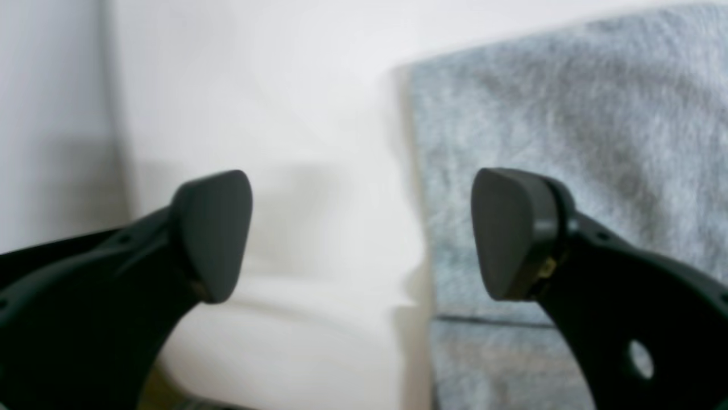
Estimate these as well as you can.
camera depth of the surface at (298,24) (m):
0.208
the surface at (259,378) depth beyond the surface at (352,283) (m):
0.047
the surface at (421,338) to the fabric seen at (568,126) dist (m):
0.163
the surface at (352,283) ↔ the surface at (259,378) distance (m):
0.138
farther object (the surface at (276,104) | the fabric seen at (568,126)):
surface at (276,104)
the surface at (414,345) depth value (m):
0.224
